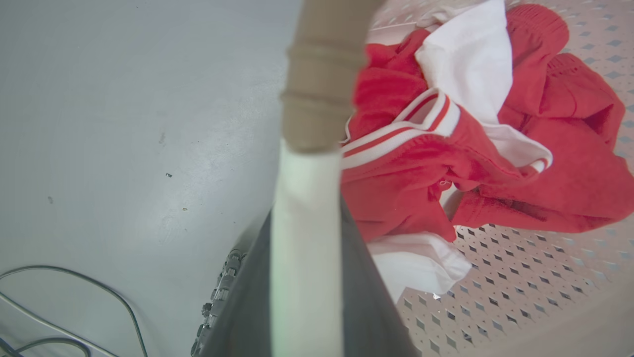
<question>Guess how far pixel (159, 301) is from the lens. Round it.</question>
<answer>18 inches</answer>
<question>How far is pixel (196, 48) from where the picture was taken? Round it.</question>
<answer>16 inches</answer>
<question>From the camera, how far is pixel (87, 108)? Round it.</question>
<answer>16 inches</answer>
